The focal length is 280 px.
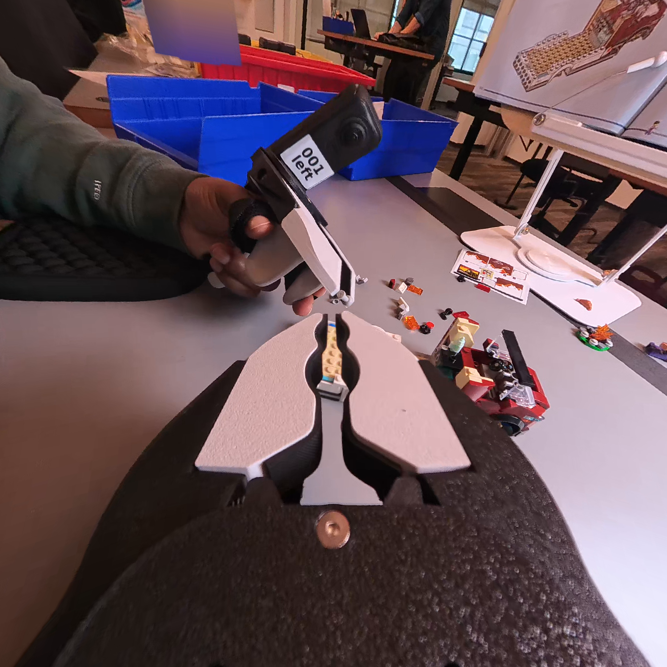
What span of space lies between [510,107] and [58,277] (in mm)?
526

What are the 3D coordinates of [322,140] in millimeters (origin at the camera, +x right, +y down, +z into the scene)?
(-9, -154, 223)

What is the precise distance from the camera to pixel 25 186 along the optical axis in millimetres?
258

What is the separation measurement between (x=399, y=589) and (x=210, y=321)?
0.24 meters

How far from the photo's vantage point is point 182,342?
0.23 meters

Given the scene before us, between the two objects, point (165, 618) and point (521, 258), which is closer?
point (165, 618)

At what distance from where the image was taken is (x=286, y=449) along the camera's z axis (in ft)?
0.22

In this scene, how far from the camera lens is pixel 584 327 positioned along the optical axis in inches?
12.60

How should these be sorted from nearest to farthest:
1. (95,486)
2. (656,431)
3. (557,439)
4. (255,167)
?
(95,486), (255,167), (557,439), (656,431)

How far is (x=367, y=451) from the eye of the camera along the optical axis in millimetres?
68

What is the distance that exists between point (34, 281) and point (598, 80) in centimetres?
56.2

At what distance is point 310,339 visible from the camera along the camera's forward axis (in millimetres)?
107

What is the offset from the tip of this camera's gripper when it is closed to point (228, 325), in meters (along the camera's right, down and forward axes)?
(-0.093, 0.001, 0.103)

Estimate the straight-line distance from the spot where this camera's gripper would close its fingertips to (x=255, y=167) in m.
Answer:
0.12

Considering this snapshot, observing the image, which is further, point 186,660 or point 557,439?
point 557,439

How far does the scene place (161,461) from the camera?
64 mm

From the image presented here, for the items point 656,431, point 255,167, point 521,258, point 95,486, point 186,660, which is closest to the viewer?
point 186,660

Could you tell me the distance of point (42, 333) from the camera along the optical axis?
0.21m

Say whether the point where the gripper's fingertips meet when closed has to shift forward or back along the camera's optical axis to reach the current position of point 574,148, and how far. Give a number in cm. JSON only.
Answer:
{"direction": "forward", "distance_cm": 17.3}

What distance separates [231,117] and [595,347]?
495 millimetres

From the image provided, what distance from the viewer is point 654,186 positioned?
3.614ft

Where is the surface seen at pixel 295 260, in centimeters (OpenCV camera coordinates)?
(-2.4, -4.5, 17.3)

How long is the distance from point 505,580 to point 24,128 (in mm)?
424

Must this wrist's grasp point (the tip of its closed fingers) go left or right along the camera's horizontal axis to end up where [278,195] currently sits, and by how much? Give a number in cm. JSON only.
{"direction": "left", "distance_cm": 3.2}

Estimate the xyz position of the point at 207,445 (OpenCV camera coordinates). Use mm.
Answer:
(-31, 27, 68)

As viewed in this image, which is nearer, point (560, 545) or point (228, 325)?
point (560, 545)

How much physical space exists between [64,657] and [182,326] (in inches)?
8.88
